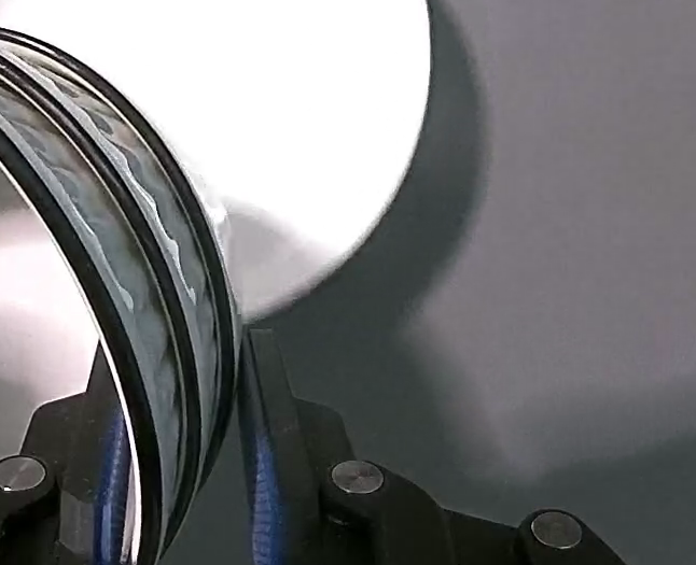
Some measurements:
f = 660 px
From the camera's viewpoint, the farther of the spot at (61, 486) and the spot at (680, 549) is the spot at (680, 549).
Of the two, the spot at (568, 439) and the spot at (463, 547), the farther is the spot at (568, 439).
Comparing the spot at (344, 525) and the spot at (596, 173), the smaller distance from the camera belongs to the spot at (344, 525).
